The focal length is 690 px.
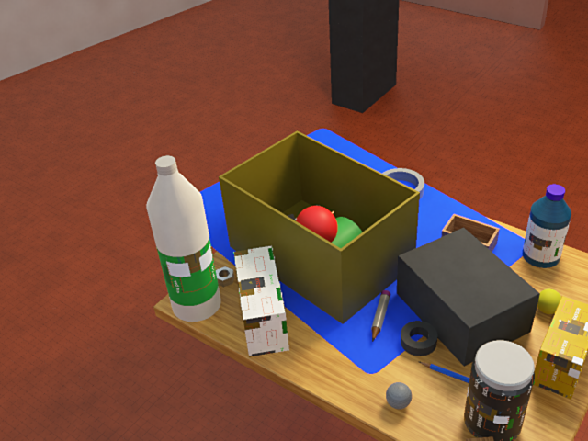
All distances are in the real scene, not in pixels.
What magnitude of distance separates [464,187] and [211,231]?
1.318 m

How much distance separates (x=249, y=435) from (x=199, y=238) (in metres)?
0.808

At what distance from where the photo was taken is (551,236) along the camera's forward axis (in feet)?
3.981

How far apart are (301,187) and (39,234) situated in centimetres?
132.2

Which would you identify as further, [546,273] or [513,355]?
[546,273]

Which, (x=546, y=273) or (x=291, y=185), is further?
(x=291, y=185)

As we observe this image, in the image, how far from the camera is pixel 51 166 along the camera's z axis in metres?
2.722

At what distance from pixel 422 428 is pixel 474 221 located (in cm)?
44.9

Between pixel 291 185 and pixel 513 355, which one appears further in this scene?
pixel 291 185

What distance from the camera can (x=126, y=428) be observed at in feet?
5.845

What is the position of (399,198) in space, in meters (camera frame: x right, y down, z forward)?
(0.186, -0.038, 1.225)

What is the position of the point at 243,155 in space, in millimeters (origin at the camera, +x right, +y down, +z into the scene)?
(-195, -252, 2700)

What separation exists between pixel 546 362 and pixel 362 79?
6.307 feet

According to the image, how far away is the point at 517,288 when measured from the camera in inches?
43.35

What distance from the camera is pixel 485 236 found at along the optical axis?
4.334 ft

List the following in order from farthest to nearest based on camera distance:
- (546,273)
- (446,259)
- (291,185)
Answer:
(291,185), (546,273), (446,259)

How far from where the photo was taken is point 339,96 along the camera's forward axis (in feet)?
9.532

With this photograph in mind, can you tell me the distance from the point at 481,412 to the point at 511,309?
189 millimetres

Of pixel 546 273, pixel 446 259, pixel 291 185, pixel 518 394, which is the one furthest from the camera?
pixel 291 185

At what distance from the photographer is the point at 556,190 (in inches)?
46.76

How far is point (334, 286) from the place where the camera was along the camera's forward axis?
114.6 cm

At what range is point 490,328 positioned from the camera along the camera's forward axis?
1.076m

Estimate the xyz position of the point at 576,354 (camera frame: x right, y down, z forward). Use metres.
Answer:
(0.414, 0.196, 1.008)
